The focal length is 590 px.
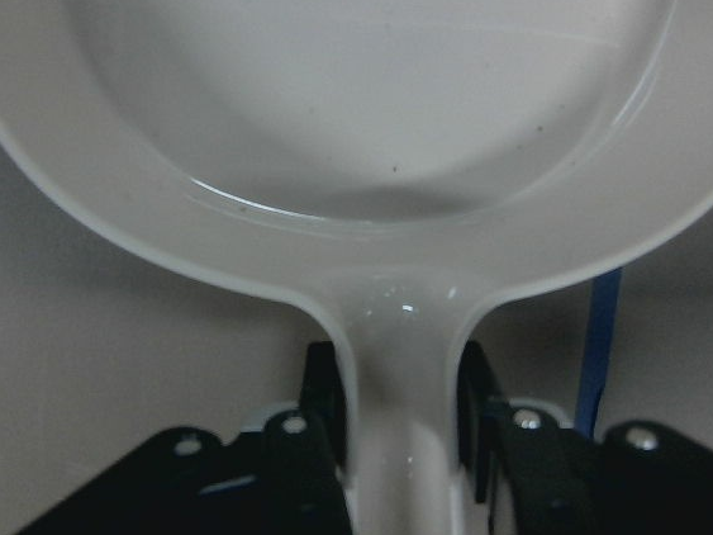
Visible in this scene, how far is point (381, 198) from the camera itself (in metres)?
0.19

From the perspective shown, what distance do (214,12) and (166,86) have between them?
27 mm

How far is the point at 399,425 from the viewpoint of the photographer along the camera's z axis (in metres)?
0.14

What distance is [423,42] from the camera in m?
0.18

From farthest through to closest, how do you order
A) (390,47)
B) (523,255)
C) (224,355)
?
(224,355)
(390,47)
(523,255)

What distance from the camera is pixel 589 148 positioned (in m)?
0.19

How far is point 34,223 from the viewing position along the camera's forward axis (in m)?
0.20

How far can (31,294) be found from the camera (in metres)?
0.20

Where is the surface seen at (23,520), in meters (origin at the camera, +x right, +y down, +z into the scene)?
(-0.115, 0.088, 0.202)

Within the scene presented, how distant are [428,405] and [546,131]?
10.4cm

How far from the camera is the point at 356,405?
0.14m

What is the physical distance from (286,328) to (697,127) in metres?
0.14

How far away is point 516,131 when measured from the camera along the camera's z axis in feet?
0.63

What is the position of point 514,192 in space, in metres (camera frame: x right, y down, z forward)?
(0.052, -0.025, 0.191)

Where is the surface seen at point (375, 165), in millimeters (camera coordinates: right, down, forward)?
(6, -33, 189)

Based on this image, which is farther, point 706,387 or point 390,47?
point 706,387

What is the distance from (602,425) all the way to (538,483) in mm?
146

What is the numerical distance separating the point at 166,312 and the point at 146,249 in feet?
0.22

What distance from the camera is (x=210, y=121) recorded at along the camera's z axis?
0.600 feet

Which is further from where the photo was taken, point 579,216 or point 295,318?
point 295,318

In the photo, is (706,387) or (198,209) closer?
(198,209)

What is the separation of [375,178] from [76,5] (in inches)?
4.02

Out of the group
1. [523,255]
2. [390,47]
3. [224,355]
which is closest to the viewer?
[523,255]
